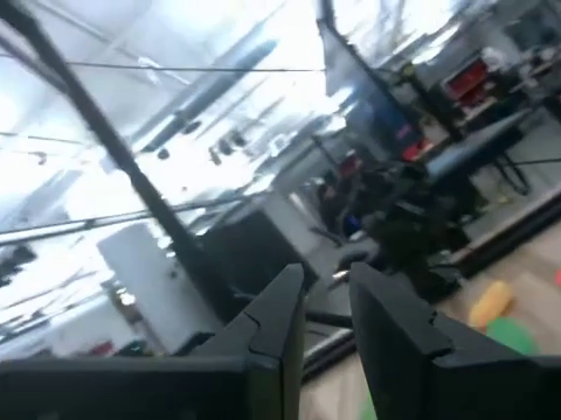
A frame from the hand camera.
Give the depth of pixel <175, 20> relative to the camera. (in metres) 3.51 m.
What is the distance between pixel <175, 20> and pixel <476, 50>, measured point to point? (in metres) 3.38 m.
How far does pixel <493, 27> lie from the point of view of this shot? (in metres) 4.32 m.
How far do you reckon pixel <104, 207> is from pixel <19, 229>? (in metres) 0.89 m.
